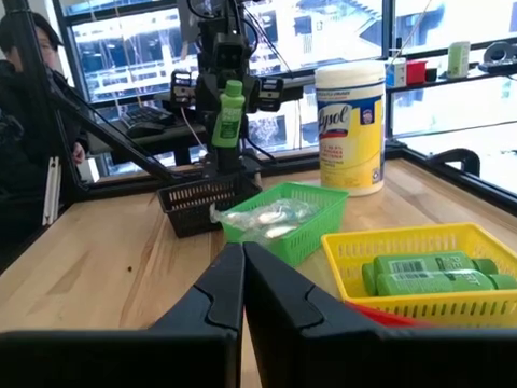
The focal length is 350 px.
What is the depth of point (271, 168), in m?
0.796
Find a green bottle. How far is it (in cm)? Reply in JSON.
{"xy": [226, 128], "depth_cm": 52.3}
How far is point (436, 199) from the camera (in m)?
0.551
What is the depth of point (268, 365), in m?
0.076
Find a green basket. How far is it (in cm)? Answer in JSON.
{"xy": [294, 247], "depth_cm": 41.4}
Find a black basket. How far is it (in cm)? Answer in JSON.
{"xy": [186, 195], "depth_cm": 64.2}
